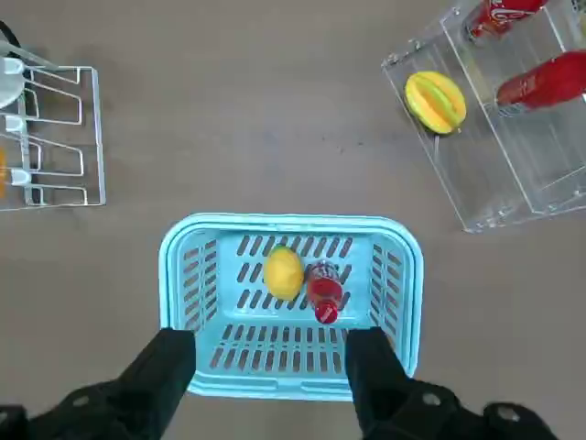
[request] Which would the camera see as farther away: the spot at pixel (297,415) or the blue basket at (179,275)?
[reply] the spot at pixel (297,415)
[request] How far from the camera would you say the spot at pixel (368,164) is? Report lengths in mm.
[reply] approximately 586 mm
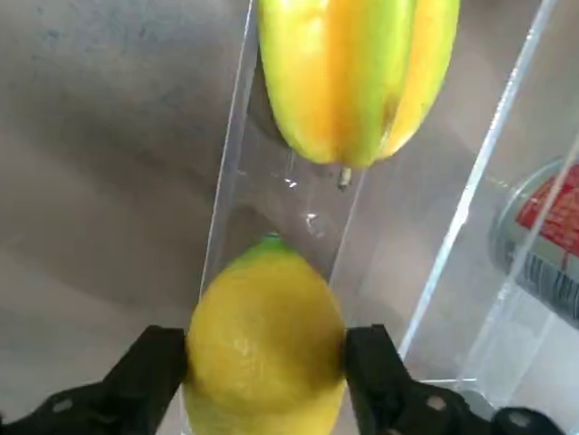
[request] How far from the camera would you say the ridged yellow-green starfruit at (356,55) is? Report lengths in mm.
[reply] approximately 120 mm
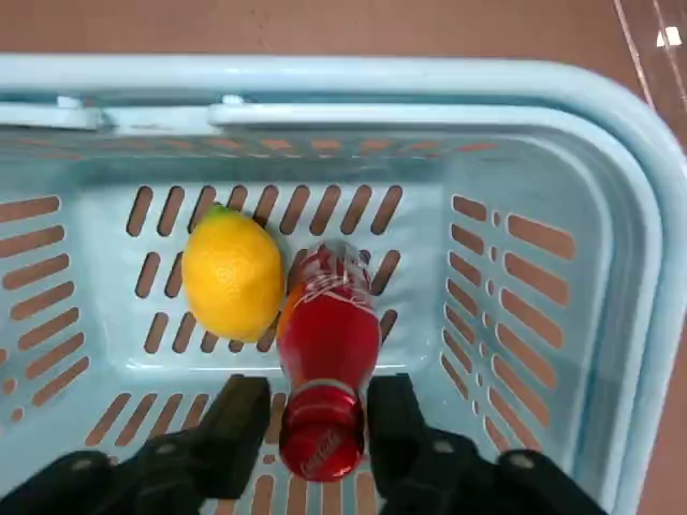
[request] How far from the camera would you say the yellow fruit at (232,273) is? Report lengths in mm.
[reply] approximately 248 mm
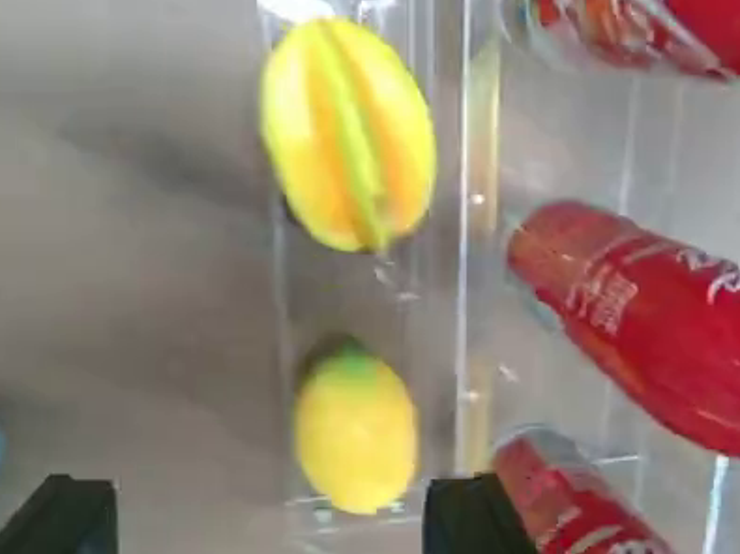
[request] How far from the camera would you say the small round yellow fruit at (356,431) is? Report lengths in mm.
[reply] approximately 334 mm
